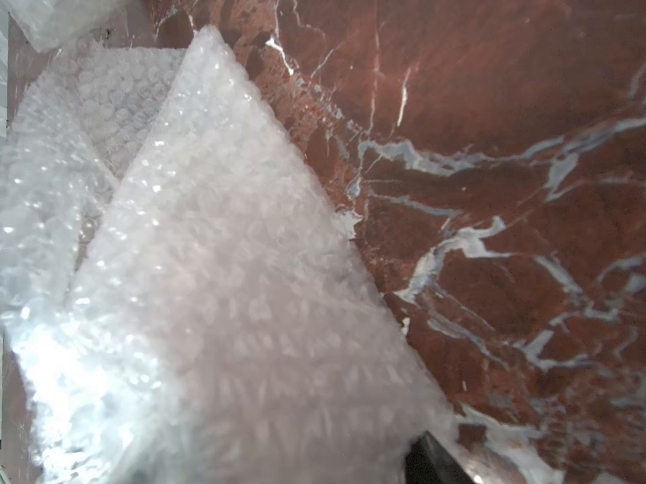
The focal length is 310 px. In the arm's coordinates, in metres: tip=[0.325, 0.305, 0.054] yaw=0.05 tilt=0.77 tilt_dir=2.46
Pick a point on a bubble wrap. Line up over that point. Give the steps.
Bubble wrap: pixel (53, 11)
Spot straight below the gripper: (357, 389)
Offset right in the image ≈ -0.163 m
Offset up in the image ≈ 0.187 m
Image right, in the arm's axes = (cos(yaw), sin(yaw)) = (cos(0.05), sin(0.05)) = (0.999, 0.050)
Image up, in the arm's axes = (-sin(yaw), cos(yaw)) = (-0.050, 0.999)
Move = offset right * image right + offset up * image up = -0.163 * (0.999, 0.050) + 0.187 * (-0.050, 0.999) = (-0.172, 0.179) m
Target = tip + move = (0.325, 0.305) + (-0.172, 0.179) = (0.153, 0.484) m
Length of the move = sqrt((-0.172)^2 + 0.179^2) = 0.248 m
Already lined up (within 0.02 m)? 0.248 >= 0.02, so no
